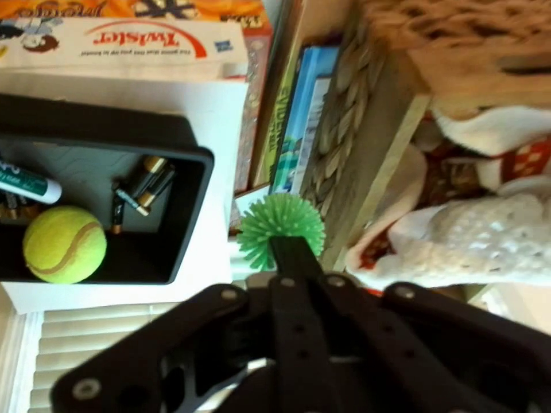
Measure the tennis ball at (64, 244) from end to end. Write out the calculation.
Physical size ≈ 6.1 cm
Edge pixels: (23, 244), (106, 244)
Size in pixels = 106 - 23 = 83 px
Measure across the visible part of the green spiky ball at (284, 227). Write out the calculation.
Physical size ≈ 3.6 cm
Edge pixels: (238, 241), (319, 217)
Size in pixels = sqrt((319 - 238)^2 + (241 - 217)^2) = 84 px
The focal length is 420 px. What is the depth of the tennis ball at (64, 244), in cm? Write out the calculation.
Depth = focal length * physical size / size in pixels = 420 * 6.1 / 83 = 30.9 cm
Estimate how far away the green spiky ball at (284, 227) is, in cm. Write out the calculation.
Depth = focal length * physical size / size in pixels = 420 * 3.6 / 84 = 18.0 cm
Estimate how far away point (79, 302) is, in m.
0.476
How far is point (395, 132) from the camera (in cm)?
25.4
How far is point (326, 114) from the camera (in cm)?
37.0
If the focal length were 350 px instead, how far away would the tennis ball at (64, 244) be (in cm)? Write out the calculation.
Depth = focal length * physical size / size in pixels = 350 * 6.1 / 83 = 25.7 cm
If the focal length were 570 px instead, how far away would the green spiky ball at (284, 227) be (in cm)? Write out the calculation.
Depth = focal length * physical size / size in pixels = 570 * 3.6 / 84 = 24.4 cm
